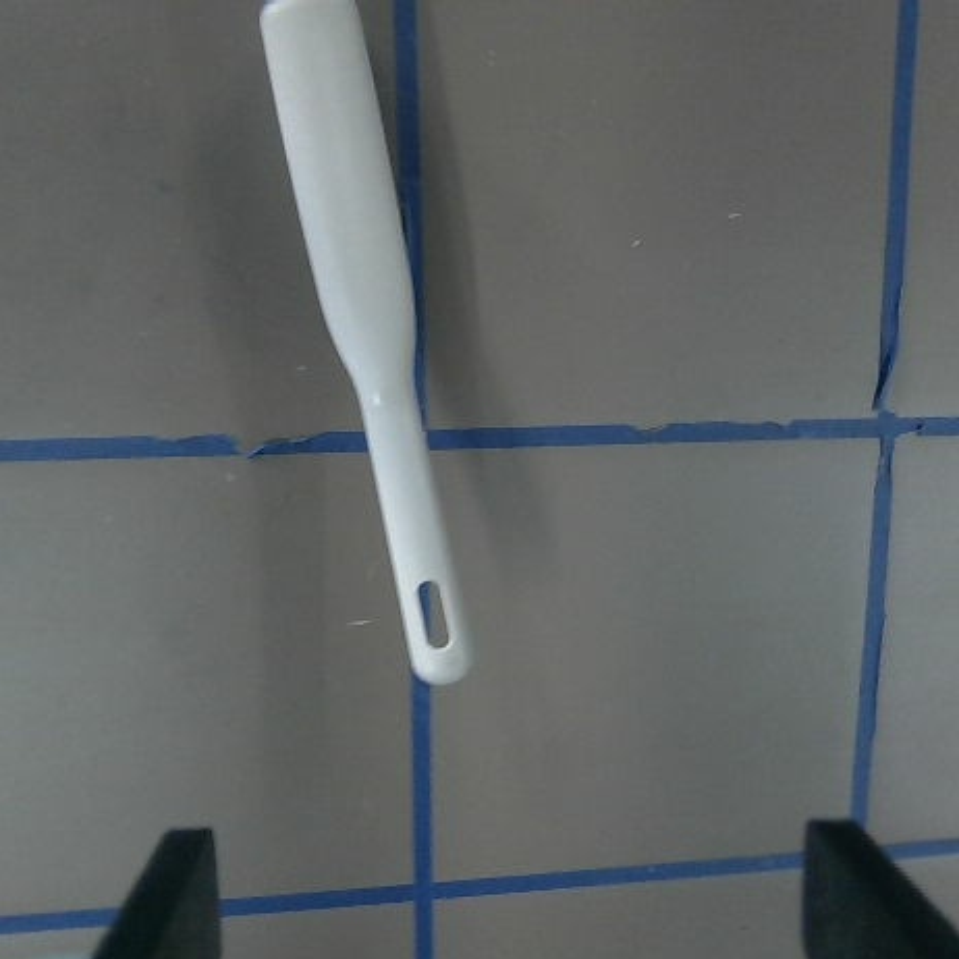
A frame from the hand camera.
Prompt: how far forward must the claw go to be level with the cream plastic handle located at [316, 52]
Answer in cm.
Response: 22.4 cm

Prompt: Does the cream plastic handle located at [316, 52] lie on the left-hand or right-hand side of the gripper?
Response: left

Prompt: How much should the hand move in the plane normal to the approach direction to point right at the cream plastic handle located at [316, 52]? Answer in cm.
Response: left: 5.7 cm / up: 20.8 cm

